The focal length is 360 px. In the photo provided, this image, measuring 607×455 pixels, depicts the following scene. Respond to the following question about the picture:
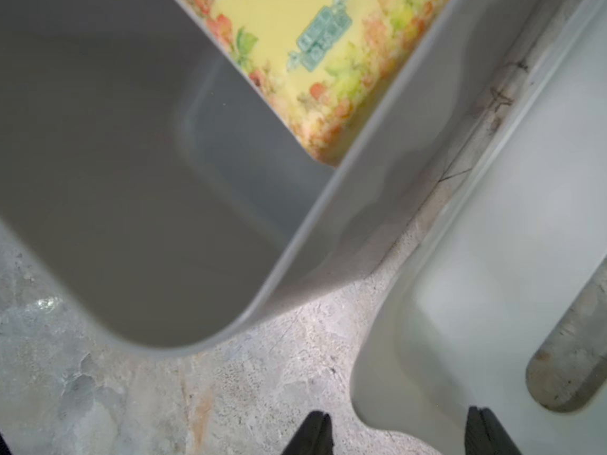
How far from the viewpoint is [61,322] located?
210 mm

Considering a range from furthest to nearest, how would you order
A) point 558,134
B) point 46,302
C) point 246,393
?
point 46,302 > point 246,393 > point 558,134

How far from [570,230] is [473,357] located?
5.4cm

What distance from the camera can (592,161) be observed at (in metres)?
0.101

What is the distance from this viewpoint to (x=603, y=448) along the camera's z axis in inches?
3.98

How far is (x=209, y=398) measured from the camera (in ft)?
0.555

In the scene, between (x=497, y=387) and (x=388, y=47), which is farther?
(x=497, y=387)

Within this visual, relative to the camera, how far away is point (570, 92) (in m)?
0.104

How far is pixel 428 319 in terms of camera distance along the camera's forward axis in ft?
0.409

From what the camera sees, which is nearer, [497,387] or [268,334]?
[497,387]

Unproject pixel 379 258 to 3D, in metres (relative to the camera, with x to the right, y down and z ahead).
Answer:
(0.029, 0.011, 0.128)

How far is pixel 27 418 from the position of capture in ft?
0.711

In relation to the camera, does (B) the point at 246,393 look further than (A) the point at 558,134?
Yes

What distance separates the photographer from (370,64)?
0.288 feet

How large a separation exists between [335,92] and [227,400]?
5.16 inches

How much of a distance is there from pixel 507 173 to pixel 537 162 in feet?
0.036

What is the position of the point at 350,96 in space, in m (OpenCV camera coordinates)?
(0.012, -0.031, 0.091)

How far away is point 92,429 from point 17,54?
0.156m

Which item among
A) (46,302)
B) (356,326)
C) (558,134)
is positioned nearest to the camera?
(558,134)

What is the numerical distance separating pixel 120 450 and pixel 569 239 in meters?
0.212

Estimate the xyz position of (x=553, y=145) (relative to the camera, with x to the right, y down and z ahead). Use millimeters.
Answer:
(86, -27, 106)

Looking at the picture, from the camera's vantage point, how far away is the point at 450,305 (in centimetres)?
12.1
